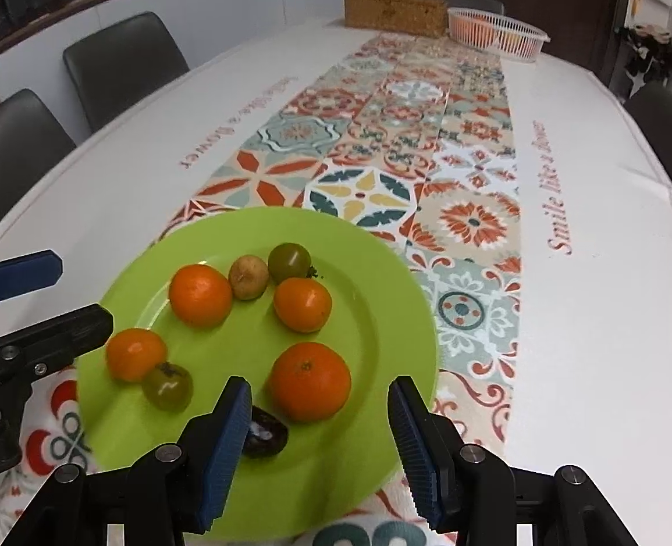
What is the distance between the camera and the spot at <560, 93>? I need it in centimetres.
Around 52.8 cm

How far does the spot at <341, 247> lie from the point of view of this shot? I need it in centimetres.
Around 24.0 cm

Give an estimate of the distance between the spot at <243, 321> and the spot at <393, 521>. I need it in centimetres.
Around 14.7 cm

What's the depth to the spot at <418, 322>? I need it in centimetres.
Around 19.9 cm

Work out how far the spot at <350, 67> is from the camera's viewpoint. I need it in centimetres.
Around 53.5 cm

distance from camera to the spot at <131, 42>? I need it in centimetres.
Around 77.5 cm

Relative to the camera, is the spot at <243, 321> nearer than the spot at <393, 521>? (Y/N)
N

